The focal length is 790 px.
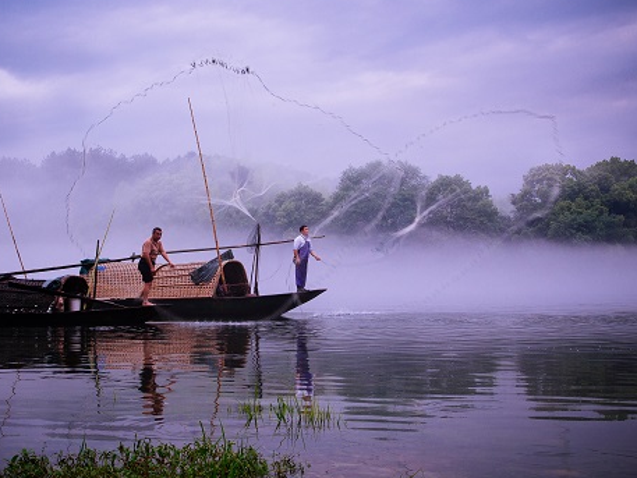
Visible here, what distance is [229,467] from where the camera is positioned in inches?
278

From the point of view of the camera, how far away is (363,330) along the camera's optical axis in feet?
81.5

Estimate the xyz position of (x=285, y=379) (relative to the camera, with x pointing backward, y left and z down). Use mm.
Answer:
(-13662, 584, 2443)

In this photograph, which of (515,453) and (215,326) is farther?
(215,326)

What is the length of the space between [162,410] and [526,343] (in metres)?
12.6

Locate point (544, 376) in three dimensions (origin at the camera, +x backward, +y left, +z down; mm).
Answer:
(-13890, -3925, 2404)

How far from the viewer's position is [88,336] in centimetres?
2387

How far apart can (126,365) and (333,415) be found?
689 cm

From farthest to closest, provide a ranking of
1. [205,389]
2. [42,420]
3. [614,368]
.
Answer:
[614,368] → [205,389] → [42,420]

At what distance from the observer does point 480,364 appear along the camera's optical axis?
52.1ft

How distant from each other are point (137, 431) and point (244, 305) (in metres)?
19.7

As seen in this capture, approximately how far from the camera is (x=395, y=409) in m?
10.5

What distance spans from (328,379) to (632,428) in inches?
218

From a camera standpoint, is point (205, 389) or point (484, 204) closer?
point (205, 389)

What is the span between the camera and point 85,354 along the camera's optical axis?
18.1 m

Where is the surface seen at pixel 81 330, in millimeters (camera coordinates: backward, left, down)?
(-26290, 7991, 3105)

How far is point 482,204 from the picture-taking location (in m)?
70.7

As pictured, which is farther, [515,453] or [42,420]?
[42,420]

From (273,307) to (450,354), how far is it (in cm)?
1227

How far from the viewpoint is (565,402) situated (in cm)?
1124

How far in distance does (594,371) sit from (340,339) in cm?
844

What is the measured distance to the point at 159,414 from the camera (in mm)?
10064

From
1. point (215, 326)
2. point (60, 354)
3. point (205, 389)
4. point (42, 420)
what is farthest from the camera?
point (215, 326)
